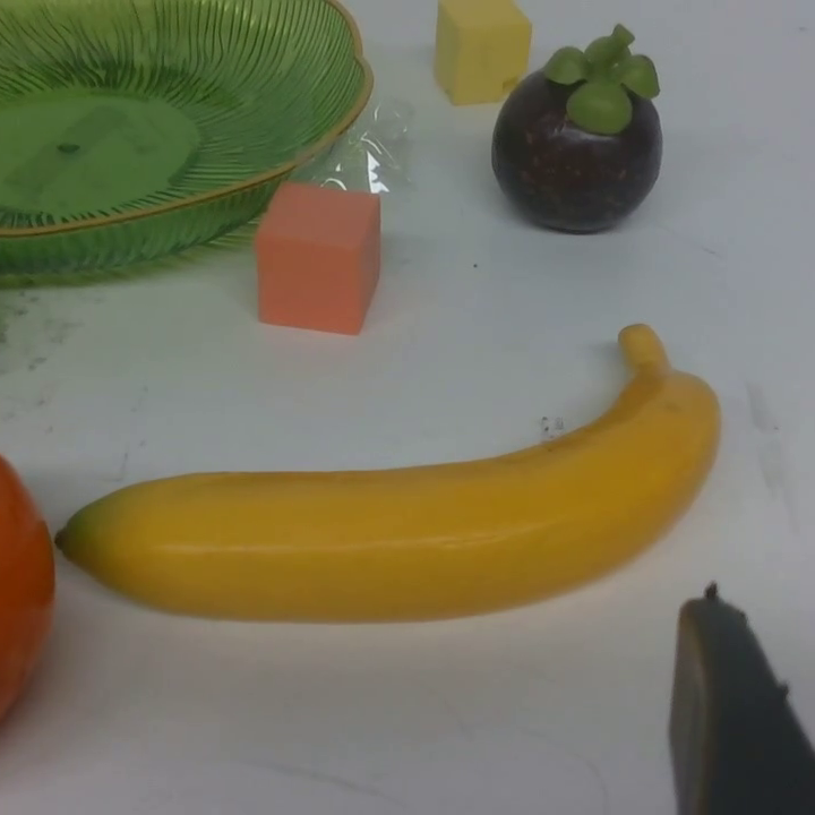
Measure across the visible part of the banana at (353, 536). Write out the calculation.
Physical size ≈ 16.8 cm
Opposite edges: (143, 604), (719, 419)
Size in the image = √((719 - 143)² + (604 - 419)²) = 605 px
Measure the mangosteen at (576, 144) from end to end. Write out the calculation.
Physical size ≈ 6.8 cm
Opposite edges: (507, 197), (658, 84)
Size in the image = √((658 - 507)² + (197 - 84)²) = 189 px
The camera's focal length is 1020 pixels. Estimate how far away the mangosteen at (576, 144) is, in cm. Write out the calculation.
Depth = focal length · physical size / size in the image = 1020 · 6.8 / 189 = 36.7 cm
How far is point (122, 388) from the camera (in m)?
0.335
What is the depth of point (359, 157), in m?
0.437
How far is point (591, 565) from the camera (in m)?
0.269
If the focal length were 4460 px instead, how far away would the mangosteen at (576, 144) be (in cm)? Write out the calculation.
Depth = focal length · physical size / size in the image = 4460 · 6.8 / 189 = 160.5 cm
